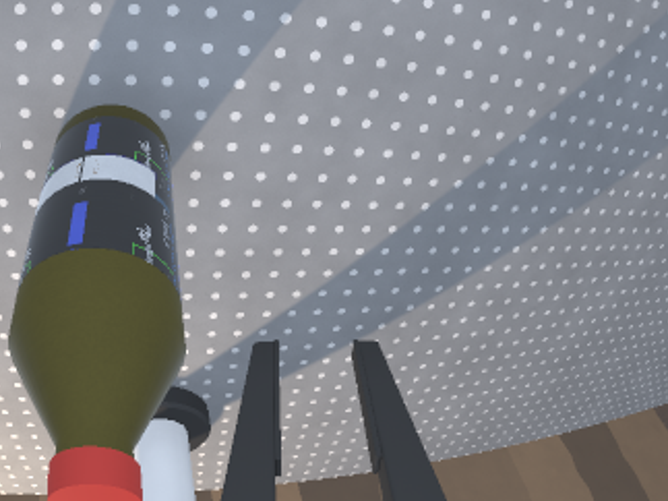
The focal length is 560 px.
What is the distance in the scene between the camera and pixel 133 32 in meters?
0.259

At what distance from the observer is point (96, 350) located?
167 millimetres

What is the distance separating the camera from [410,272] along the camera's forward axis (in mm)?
427

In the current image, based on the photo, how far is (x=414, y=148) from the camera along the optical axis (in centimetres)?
35.4

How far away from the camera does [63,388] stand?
0.526 ft

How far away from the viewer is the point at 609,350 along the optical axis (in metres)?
0.614

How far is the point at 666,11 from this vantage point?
1.097ft

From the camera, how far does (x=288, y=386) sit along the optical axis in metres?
0.479

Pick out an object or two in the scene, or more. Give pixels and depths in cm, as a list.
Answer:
- bottle (100, 309): 17.3 cm

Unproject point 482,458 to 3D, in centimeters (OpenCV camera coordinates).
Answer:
(22.9, 31.4, 80.0)
